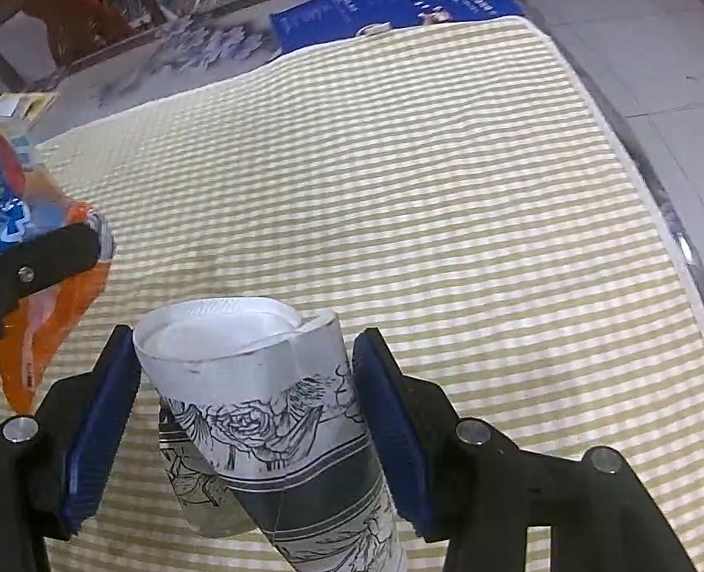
Which of these two is further from the camera: the spot at pixel (475,30), the spot at pixel (297,247)?
Answer: spot at pixel (475,30)
Give the depth of the spot at pixel (535,128) relative to the camera. Answer in mm. Digits only.
Answer: 328
Does the spot at pixel (531,33) fall at a range of less than 580 millimetres from the camera? Return a boolean.
Answer: True
How far from the camera would you say the spot at pixel (366,411) is? Answer in mm. Digits only.
Answer: 110
The spot at pixel (236,309): less than 200 millimetres from camera? Return a boolean.
Answer: True
